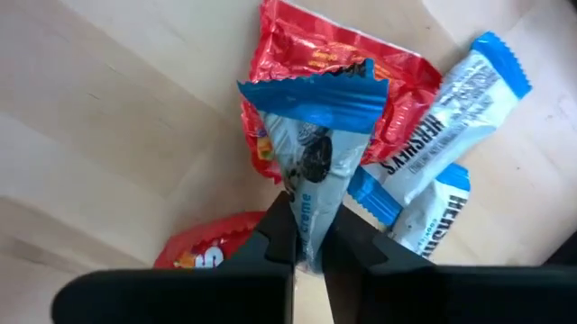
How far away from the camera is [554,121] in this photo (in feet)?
0.523

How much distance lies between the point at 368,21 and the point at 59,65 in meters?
0.116

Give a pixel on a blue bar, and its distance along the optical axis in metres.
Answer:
(316,153), 0.067 metres

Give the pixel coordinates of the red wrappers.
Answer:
(335, 65)

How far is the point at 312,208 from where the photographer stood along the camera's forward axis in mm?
74

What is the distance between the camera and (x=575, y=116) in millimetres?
162

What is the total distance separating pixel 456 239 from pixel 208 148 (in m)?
0.152

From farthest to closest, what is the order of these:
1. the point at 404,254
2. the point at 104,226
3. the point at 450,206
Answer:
the point at 450,206 → the point at 104,226 → the point at 404,254

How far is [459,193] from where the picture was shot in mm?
147

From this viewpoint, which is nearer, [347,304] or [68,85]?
[347,304]

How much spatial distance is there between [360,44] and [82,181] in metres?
0.123

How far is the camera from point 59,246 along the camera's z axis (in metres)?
0.121

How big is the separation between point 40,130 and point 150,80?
4.4cm

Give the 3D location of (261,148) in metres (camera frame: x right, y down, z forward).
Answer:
(-0.009, -0.004, 0.104)

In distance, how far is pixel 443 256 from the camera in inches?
6.90

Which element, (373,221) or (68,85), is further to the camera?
(373,221)

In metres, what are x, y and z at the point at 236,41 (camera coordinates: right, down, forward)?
(-0.019, -0.045, 0.111)

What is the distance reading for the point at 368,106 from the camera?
62 mm

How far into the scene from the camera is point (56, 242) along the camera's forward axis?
4.73 inches
